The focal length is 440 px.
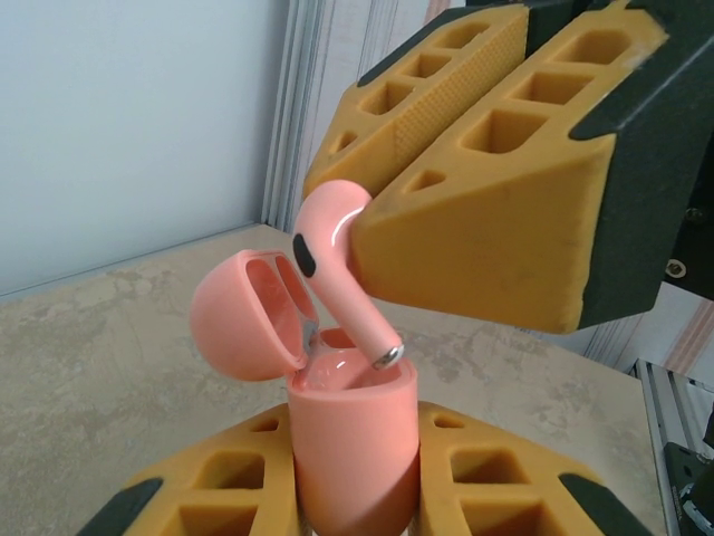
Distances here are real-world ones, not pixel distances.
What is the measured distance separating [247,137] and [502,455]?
0.906 meters

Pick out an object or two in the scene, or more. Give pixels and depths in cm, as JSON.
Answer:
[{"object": "open charging case", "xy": [351, 448], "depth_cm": 6.1}]

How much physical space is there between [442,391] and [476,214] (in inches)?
19.11

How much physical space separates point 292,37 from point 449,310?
2.821 feet

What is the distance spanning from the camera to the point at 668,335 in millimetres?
659

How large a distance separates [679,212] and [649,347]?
2.419 feet

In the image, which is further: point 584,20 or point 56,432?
point 56,432

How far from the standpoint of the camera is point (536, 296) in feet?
0.227

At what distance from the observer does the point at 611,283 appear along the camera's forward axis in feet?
0.242

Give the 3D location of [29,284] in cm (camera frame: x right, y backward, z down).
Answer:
(-46.3, -61.6, 2.7)

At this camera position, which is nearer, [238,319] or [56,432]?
[238,319]

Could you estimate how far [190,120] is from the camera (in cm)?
75.0

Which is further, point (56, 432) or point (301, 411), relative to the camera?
point (56, 432)

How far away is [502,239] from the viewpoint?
65 millimetres

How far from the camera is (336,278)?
6.6 cm

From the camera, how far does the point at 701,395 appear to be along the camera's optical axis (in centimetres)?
62.1

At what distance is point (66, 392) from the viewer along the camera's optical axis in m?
0.399

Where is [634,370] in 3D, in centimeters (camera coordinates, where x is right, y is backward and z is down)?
(44.5, -68.0, 16.6)
